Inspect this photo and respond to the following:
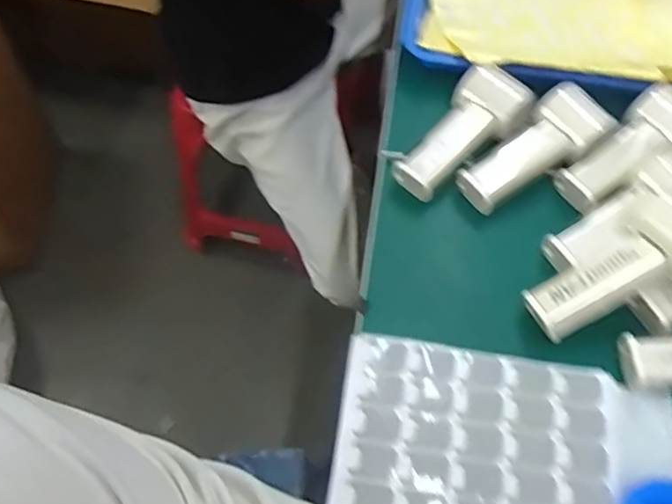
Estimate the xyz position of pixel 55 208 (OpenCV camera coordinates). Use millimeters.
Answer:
(-801, -126, 1688)

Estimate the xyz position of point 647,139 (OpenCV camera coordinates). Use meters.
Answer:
(0.287, -0.104, 0.529)

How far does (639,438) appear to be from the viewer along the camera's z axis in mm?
424

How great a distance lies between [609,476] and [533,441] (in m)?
0.055

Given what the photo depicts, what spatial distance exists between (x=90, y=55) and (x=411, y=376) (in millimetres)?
1314

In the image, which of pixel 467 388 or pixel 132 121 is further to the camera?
pixel 132 121

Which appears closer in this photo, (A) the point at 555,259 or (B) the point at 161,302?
(A) the point at 555,259

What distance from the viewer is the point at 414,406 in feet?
1.426

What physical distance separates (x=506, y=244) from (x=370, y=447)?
0.759 ft

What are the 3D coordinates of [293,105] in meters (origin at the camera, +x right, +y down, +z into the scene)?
(-0.065, -0.225, 0.897)

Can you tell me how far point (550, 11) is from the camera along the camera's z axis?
2.136ft

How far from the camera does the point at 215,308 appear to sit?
138.4 centimetres

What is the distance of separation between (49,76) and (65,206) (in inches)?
15.42

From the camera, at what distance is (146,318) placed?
4.578 ft

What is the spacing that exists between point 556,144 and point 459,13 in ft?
0.700

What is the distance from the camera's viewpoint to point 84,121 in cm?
156.0

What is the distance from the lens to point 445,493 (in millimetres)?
403

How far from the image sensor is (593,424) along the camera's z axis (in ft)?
1.389

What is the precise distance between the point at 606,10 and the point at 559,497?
1.762ft

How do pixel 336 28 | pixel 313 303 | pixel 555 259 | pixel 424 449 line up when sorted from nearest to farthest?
pixel 424 449 → pixel 555 259 → pixel 336 28 → pixel 313 303

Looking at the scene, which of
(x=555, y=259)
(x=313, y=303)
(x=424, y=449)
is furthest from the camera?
(x=313, y=303)

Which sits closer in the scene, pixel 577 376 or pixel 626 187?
pixel 577 376

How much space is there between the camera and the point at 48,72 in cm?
143.8
